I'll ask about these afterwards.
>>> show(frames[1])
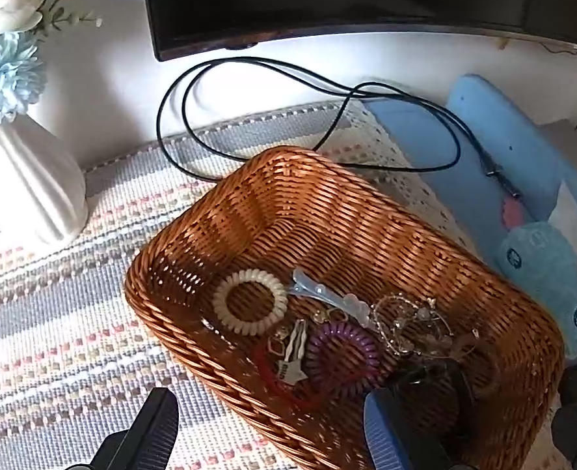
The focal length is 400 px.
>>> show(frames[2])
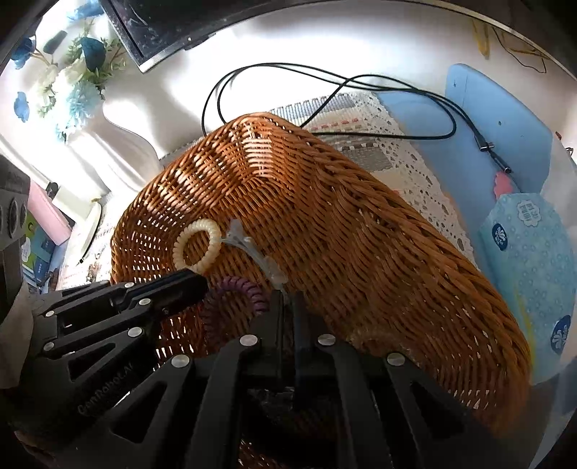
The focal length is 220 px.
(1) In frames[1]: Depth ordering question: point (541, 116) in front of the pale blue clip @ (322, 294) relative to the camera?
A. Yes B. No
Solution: B.
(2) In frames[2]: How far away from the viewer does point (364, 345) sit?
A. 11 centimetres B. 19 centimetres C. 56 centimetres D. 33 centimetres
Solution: A.
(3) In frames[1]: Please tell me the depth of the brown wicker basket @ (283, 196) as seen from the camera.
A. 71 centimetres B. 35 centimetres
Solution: B.
